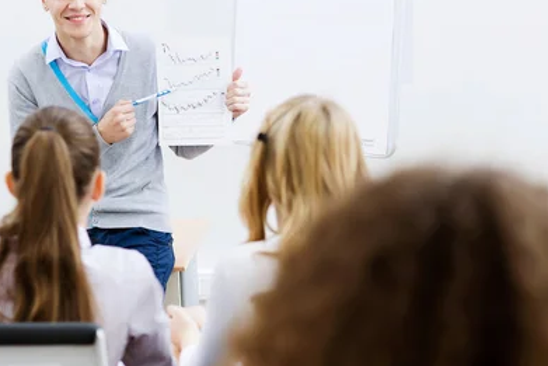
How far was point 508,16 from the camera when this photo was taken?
12.8 ft

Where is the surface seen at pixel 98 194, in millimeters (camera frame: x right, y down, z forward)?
(-370, 24, 2014)

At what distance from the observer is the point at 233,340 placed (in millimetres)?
649

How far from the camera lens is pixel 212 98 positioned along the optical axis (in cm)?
289

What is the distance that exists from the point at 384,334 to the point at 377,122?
9.94 feet

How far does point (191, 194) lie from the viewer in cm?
406

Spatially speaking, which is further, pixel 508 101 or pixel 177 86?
pixel 508 101

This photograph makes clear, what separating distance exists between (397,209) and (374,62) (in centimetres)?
307

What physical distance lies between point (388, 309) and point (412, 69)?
11.5 feet

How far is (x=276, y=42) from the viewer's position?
11.8ft

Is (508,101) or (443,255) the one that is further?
(508,101)

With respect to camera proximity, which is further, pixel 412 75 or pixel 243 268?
pixel 412 75

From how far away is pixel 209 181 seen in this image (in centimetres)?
405

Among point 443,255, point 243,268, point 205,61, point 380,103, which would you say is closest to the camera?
point 443,255

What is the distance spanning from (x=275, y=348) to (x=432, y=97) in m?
3.48

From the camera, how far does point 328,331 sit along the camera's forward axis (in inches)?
21.5

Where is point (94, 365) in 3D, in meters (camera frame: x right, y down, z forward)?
(-0.28, 0.28, 1.49)

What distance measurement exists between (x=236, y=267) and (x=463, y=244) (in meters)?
1.24

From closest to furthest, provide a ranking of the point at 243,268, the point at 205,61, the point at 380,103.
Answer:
1. the point at 243,268
2. the point at 205,61
3. the point at 380,103

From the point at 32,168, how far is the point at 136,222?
45.8 inches

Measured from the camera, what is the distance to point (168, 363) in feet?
6.12

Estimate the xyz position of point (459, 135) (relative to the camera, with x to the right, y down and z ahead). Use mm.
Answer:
(136, -35, 688)

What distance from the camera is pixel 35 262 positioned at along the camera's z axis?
1.76 metres
